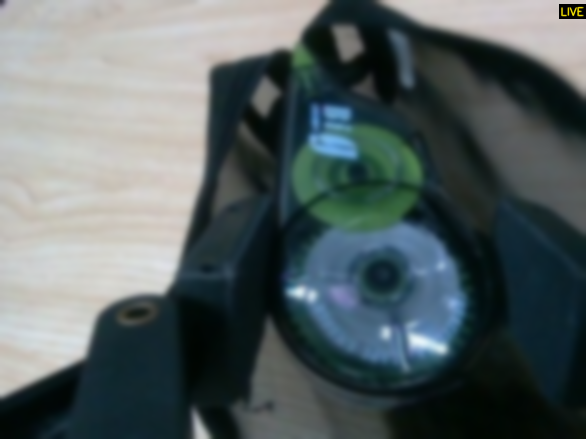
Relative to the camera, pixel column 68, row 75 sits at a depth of 331 millimetres.
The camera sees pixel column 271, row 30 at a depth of 266 millimetres.
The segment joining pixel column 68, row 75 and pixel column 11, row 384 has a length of 211 millimetres.
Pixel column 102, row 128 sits 284 millimetres from the camera.
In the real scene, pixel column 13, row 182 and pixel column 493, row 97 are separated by 275 millimetres, point to point.
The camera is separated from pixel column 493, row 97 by 183 millimetres.
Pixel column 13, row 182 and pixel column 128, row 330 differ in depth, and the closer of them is pixel column 128, row 330.
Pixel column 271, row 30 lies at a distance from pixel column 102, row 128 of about 116 millimetres.
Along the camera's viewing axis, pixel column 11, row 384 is 217 millimetres out.
